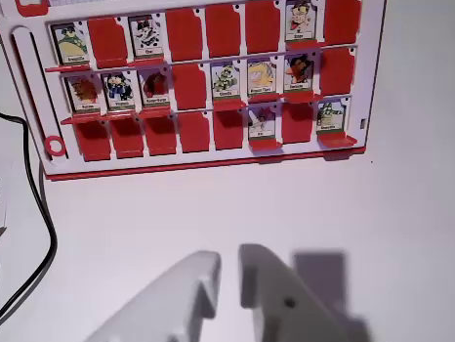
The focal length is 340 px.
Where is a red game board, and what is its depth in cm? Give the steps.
Location: (198, 84)
Opposite edges: (17, 87), (373, 87)
Apparent span = 373 - 17 = 356 px
True span ≈ 30.4 cm
Depth = focal length * true span / apparent span = 340 * 30.4 / 356 = 29.0 cm
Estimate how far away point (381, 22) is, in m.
0.268
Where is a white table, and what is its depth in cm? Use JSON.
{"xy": [433, 222], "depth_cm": 30.5}
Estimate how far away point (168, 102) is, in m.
0.299
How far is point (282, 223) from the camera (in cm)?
31.2
